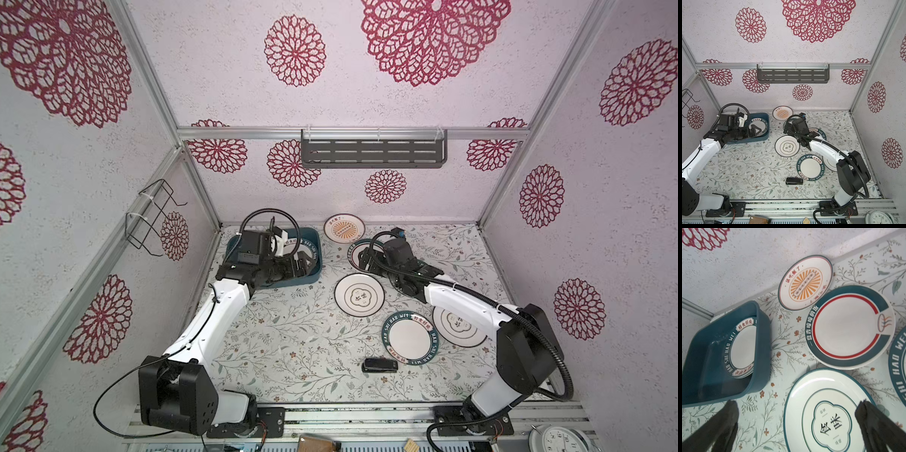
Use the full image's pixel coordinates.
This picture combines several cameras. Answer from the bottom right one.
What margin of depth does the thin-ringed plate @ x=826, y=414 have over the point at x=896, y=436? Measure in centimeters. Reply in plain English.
18.2 cm, approximately.
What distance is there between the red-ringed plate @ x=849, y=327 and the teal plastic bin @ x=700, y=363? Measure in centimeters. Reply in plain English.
It comes to 54.1 cm.
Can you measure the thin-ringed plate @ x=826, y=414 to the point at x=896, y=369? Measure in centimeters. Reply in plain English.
About 14.6 cm, straight-line.
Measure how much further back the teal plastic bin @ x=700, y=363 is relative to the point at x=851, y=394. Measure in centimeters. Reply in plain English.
Something like 26.8 cm.
